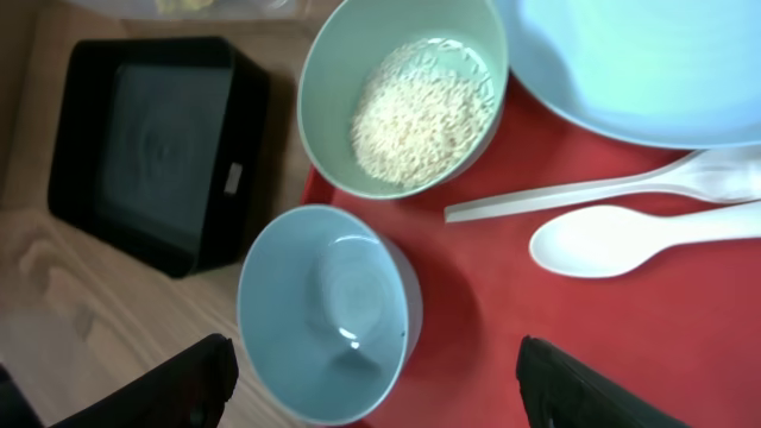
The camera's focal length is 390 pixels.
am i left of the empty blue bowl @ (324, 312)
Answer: no
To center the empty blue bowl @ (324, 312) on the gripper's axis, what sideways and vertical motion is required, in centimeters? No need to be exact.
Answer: You'd move 4 centimeters to the left and 10 centimeters down.
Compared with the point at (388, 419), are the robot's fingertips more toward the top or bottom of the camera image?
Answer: The robot's fingertips are closer to the top edge than the point at (388, 419).
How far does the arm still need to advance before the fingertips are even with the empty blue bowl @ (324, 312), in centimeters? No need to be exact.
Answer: Something like 14 centimeters.
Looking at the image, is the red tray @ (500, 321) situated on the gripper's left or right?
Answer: I'd say right.
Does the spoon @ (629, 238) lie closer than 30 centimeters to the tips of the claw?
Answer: yes
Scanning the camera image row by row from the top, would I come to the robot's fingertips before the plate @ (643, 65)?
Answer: No.
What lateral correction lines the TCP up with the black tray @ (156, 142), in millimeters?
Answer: About 222 millimeters to the left.
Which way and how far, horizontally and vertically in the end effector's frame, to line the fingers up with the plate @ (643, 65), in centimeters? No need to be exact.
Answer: The sideways and vertical offset from the gripper's axis to the plate @ (643, 65) is 13 centimeters to the right and 6 centimeters up.
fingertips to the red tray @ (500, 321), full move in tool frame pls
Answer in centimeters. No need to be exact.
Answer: The TCP reaches the red tray @ (500, 321) after a tool-frame translation of 7 centimeters to the right, 7 centimeters down and 9 centimeters forward.
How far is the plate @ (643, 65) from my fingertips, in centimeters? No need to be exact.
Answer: roughly 19 centimeters
